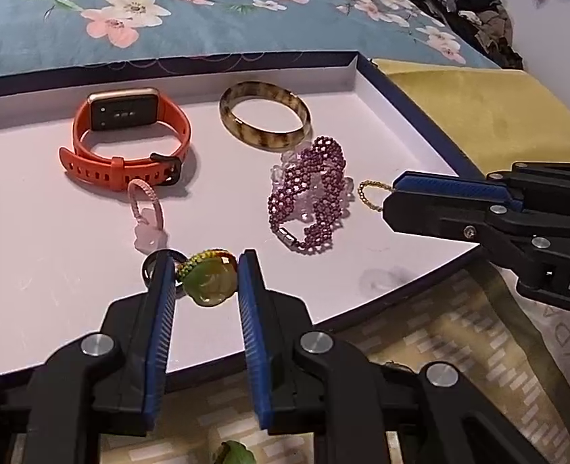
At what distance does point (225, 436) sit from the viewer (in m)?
0.15

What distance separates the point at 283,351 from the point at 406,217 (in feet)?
0.34

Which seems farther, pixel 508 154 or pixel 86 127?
pixel 508 154

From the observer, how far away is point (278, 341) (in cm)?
8.9

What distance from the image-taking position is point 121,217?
0.632 feet

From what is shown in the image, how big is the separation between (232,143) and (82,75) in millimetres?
102

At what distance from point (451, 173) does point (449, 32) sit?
70.9 centimetres

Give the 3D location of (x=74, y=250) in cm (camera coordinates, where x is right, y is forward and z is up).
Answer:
(-9.5, 17.3, -1.1)

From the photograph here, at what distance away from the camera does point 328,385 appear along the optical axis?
7.5 cm

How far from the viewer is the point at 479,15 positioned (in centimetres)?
140.1

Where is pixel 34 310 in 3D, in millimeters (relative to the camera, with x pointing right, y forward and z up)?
(-102, 150, -37)

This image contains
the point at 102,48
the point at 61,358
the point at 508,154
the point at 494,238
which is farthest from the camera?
the point at 102,48

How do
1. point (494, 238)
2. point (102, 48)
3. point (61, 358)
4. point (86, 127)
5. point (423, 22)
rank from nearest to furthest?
point (61, 358), point (494, 238), point (86, 127), point (102, 48), point (423, 22)

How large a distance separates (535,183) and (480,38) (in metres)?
1.55

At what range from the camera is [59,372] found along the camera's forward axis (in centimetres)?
6.8

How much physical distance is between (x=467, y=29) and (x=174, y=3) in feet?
4.35

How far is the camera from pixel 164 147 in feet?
0.75

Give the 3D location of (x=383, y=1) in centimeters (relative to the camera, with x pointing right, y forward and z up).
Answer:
(24.3, 82.0, 50.1)

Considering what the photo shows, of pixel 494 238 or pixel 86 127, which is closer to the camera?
pixel 494 238

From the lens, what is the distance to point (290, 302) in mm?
103

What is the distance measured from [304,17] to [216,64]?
0.44 m

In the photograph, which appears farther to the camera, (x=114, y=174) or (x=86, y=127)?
(x=86, y=127)

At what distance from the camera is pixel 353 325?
188 millimetres
